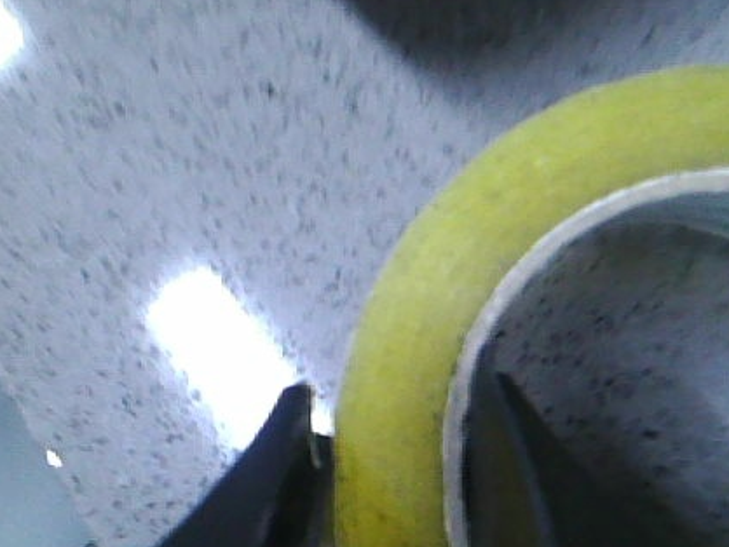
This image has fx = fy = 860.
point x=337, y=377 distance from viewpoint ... 0.204 metres.
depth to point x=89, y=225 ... 0.223 metres.
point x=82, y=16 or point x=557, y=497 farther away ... Point x=82, y=16.
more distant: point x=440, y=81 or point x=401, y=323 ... Point x=440, y=81.
